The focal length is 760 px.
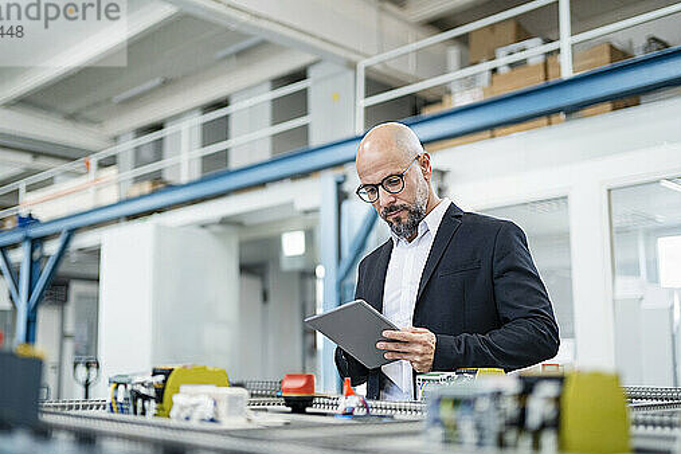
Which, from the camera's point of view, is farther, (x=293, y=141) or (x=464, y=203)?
(x=293, y=141)

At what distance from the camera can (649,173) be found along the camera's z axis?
5233mm

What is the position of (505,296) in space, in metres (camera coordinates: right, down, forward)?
(0.52, 0.22, 2.41)

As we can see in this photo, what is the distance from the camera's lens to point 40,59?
11.1 m

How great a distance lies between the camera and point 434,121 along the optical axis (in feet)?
19.9

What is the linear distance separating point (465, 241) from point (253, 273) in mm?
11442

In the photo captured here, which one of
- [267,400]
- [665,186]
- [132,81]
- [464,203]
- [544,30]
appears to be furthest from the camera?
[132,81]

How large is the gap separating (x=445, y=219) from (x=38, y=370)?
1.63 metres

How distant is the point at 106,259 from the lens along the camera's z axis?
9.42m

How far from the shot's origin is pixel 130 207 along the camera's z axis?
31.4ft

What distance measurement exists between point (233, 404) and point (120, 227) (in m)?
8.62

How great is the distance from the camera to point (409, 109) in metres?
11.0

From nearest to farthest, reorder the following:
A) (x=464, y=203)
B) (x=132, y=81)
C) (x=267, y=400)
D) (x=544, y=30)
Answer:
1. (x=267, y=400)
2. (x=464, y=203)
3. (x=544, y=30)
4. (x=132, y=81)

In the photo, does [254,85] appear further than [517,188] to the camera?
Yes

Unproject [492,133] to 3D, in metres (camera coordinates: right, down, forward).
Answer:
(1.31, -0.81, 6.59)

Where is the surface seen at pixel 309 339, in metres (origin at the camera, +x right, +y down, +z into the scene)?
(-0.56, 2.02, 13.65)

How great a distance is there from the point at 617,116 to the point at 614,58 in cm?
131

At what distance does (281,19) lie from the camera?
8.03m

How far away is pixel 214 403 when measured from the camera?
1.49m

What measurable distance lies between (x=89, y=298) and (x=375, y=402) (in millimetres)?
14809

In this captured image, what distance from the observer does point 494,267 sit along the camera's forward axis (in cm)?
246

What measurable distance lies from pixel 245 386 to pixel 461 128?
9.83 ft
